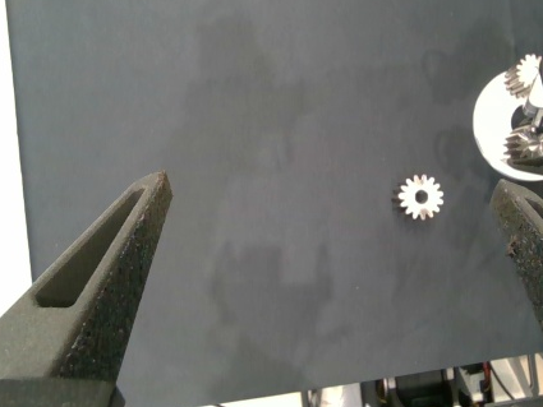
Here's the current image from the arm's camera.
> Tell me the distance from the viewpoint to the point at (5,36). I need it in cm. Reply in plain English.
It's about 48.3 cm away.
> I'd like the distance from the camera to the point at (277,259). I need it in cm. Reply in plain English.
47.5 cm, roughly.
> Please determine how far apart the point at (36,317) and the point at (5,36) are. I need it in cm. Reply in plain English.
Best guess: 52.5 cm.
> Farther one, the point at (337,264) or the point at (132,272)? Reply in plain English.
Farther: the point at (337,264)
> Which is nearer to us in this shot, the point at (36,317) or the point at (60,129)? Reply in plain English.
It's the point at (36,317).
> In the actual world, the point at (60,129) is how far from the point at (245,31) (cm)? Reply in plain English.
approx 23.9 cm
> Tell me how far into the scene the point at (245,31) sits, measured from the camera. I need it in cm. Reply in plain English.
Roughly 49.0 cm.
